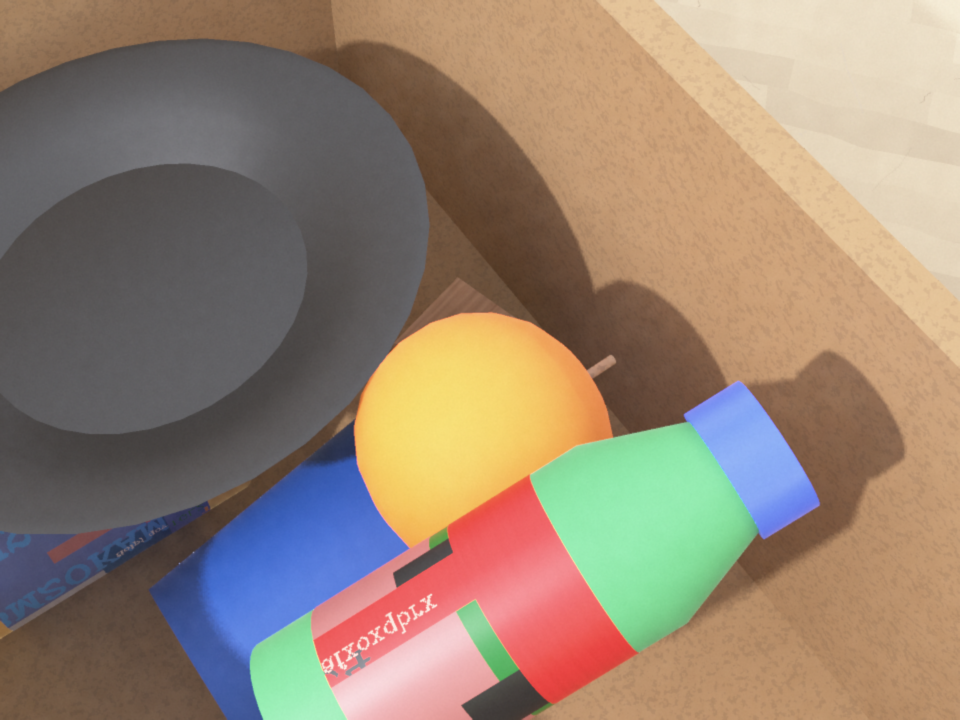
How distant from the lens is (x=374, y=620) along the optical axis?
255mm

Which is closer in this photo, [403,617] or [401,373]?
[403,617]

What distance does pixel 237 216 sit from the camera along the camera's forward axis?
14.12 inches

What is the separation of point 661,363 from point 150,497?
0.534 ft

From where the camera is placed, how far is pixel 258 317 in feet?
1.108

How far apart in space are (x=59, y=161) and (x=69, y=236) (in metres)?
0.026

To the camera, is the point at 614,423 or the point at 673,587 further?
the point at 614,423

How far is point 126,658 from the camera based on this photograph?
0.401 metres

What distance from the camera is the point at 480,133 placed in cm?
41.4

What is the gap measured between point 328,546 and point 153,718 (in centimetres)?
10.0

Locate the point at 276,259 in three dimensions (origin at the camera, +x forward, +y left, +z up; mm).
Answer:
(348, 55, 27)

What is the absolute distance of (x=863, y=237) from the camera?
280 millimetres

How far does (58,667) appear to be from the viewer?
40.0 cm

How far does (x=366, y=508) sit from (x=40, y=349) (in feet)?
0.313

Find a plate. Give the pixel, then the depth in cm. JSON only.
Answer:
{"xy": [189, 273], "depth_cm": 34.9}

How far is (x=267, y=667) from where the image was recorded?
0.261m

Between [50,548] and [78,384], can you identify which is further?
[50,548]

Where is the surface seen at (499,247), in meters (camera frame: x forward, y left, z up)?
(0.453, -0.007, 0.039)
